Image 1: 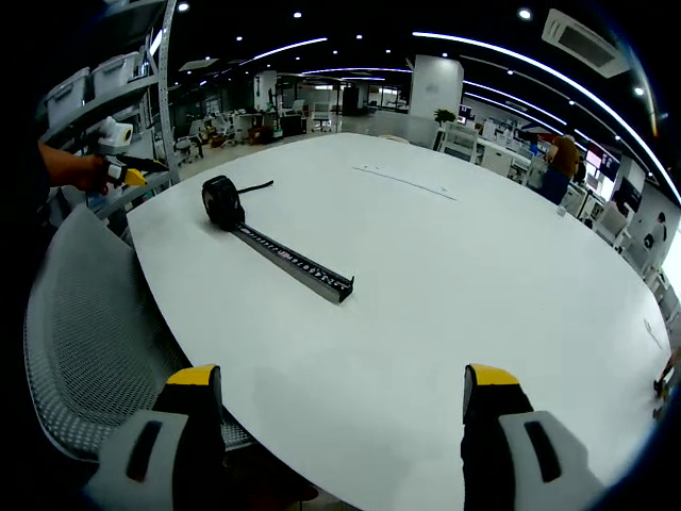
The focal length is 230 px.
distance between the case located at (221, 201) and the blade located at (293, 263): 17.0 cm
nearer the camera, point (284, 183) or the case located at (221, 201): the case located at (221, 201)
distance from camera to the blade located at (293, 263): 27.7 cm
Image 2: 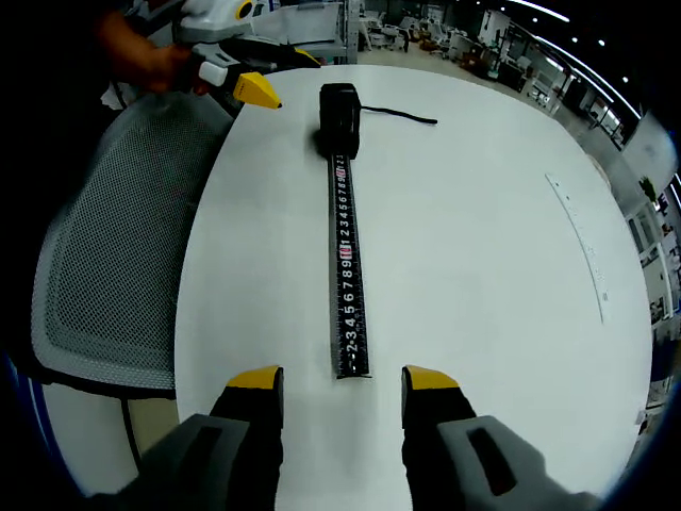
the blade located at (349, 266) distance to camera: 18.7 cm
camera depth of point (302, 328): 17.7 cm
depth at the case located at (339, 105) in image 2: 19.8 cm
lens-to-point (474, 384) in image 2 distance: 15.3 cm
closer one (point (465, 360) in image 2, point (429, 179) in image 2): point (465, 360) in image 2
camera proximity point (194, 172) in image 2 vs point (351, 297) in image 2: point (351, 297) in image 2
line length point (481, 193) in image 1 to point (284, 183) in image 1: 56.3 cm
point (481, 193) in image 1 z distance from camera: 56.8 cm
